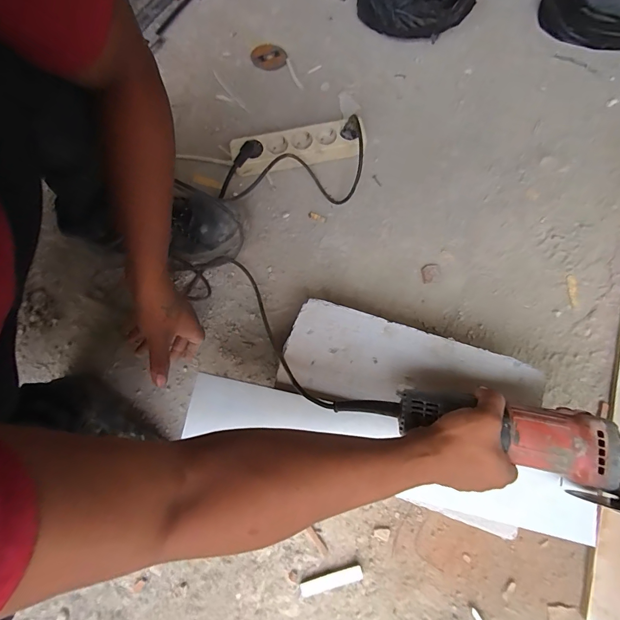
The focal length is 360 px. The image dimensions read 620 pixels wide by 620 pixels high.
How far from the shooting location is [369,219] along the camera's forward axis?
0.641m

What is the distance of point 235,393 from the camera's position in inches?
18.11

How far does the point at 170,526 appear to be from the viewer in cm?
23.8

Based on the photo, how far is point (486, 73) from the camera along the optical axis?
0.706 metres

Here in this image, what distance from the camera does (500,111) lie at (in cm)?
65.7

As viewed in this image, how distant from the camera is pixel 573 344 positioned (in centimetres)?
56.4

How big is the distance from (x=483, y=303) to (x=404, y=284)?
131mm

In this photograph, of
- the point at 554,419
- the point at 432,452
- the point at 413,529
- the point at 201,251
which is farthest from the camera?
the point at 201,251

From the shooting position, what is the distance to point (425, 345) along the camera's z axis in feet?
1.523

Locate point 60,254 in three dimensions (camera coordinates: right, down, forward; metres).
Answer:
(-0.449, -0.102, 0.658)

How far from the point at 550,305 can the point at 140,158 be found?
61.7 centimetres

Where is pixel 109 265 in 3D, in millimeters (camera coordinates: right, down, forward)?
(-349, -80, 634)

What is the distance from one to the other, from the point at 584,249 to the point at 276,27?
2.565ft

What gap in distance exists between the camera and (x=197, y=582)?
513 mm

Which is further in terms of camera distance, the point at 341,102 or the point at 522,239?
the point at 341,102

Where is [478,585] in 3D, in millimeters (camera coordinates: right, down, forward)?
(223, 363, 499)

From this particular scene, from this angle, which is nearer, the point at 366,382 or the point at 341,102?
the point at 366,382

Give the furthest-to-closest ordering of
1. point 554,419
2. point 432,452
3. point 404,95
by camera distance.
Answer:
point 404,95
point 554,419
point 432,452

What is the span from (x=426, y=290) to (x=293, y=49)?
0.600 meters

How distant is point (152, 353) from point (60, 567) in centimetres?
25.1

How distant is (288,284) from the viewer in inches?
24.35

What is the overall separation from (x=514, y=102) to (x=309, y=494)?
76.6 centimetres

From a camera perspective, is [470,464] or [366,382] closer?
[470,464]
